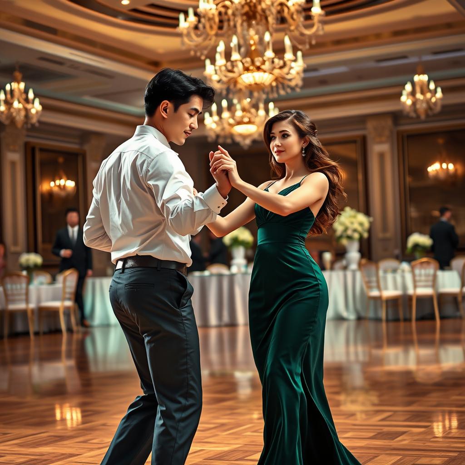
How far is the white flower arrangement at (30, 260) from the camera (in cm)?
1050.0
